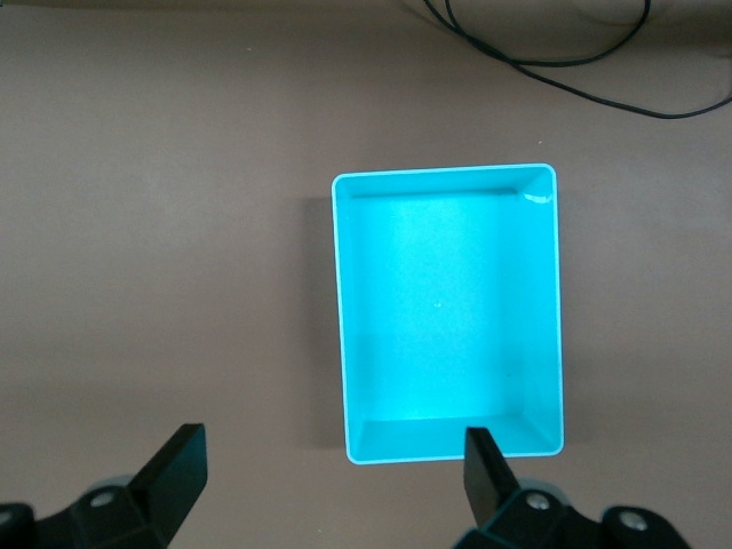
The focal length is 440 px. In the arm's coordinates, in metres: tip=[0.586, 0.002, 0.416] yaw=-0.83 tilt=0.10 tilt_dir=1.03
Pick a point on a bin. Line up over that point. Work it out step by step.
Bin: pixel (446, 309)
Going straight down, the gripper lands at: (367, 316)
Offset right in the picture ≈ 0.103 m
Offset up in the picture ≈ 0.009 m
Picture right, in the arm's axes = (cos(yaw), sin(yaw)) = (cos(-0.83), sin(-0.83)) = (0.675, -0.738)
Picture up, in the arm's axes = (-sin(yaw), cos(yaw)) = (0.738, 0.675)
Move = offset right × picture right + offset up × picture up = 0.103 × (0.675, -0.738) + 0.009 × (0.738, 0.675) = (0.076, -0.070) m
Target = tip + move = (0.586, 0.002) + (0.076, -0.070) = (0.662, -0.068) m
Length of the move = √(0.076² + (-0.070)²) = 0.103 m
Already lined up (within 0.02 m)? 0.103 ≥ 0.02, so no
